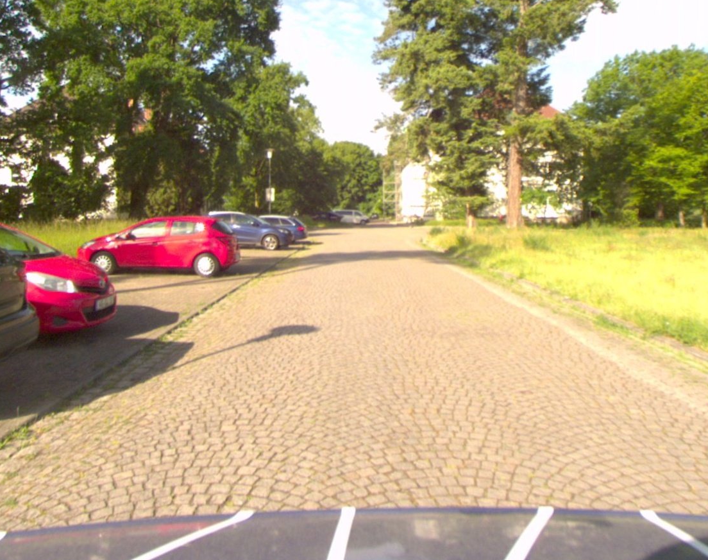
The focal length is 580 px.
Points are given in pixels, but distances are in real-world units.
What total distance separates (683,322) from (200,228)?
415 inches

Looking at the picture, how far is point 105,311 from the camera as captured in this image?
7.46 meters

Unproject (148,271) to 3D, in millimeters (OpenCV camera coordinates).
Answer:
(-4962, -240, 14162)

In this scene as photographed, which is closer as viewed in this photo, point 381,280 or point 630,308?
point 630,308

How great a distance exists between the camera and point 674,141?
42.0 meters

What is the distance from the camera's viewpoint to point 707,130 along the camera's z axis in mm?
43445

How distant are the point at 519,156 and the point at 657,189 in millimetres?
18485

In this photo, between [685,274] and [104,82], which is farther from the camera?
[104,82]

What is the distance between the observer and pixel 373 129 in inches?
1592

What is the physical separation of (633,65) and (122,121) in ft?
154

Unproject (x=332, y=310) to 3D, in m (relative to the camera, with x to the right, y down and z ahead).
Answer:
(-0.35, 0.48, 9.89)

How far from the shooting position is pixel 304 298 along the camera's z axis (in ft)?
36.6

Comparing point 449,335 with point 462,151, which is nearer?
point 449,335

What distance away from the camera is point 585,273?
13603 millimetres

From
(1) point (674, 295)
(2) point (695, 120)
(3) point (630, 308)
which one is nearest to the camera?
(3) point (630, 308)

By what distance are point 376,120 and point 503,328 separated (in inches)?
1335

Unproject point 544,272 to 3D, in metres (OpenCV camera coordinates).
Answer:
(4.44, -0.22, 13.70)

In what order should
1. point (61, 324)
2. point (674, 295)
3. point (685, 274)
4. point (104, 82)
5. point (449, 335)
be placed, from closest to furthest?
point (61, 324) < point (449, 335) < point (674, 295) < point (685, 274) < point (104, 82)

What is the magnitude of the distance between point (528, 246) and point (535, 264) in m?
4.79

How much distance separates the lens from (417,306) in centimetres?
1012

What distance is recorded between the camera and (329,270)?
53.1 feet

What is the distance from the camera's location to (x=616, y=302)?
934 cm

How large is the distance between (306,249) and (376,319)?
17.7 metres
